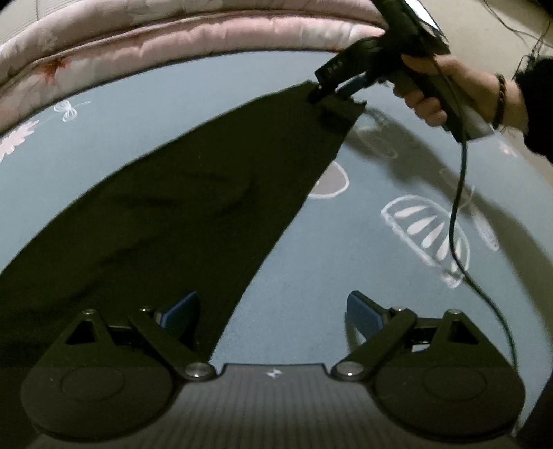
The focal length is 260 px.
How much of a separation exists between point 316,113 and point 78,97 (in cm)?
43.2

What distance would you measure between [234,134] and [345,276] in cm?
18.8

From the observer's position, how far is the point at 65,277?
0.147 metres

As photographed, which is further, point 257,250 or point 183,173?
point 183,173

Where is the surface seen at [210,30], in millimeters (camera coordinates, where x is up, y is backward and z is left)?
(415, -394, 132)

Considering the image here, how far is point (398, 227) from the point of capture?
219mm

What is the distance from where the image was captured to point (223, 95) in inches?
12.93

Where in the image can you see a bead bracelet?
(500, 100)

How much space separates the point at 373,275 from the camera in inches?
7.39

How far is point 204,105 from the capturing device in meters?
0.306

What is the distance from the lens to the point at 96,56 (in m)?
0.309

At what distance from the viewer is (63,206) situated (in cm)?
19.1

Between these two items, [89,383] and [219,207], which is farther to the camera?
[219,207]

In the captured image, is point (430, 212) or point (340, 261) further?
point (430, 212)

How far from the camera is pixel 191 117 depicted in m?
0.286

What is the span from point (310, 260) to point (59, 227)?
0.221 meters

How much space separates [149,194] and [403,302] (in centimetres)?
22.4

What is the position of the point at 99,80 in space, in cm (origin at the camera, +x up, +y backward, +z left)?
(30.1, -35.1, 34.3)
